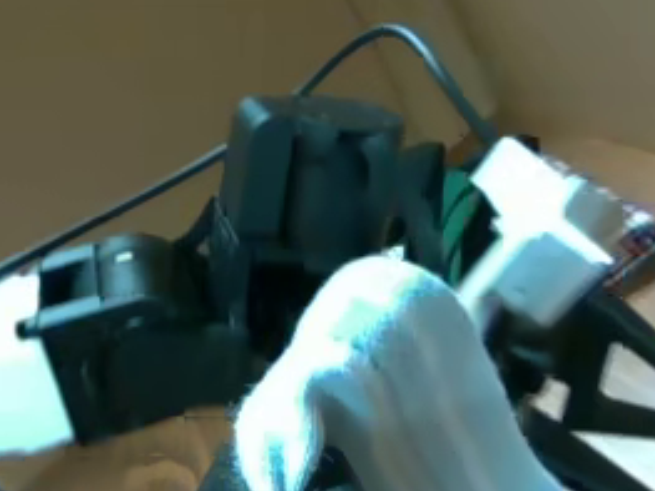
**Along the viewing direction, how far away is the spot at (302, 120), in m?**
0.31 metres

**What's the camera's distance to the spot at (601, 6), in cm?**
74 centimetres

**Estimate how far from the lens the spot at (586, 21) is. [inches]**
31 inches

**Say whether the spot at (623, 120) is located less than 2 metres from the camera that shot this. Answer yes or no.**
yes

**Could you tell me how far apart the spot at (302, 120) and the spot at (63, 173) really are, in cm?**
65 centimetres

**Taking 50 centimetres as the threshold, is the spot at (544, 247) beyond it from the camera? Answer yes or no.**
no

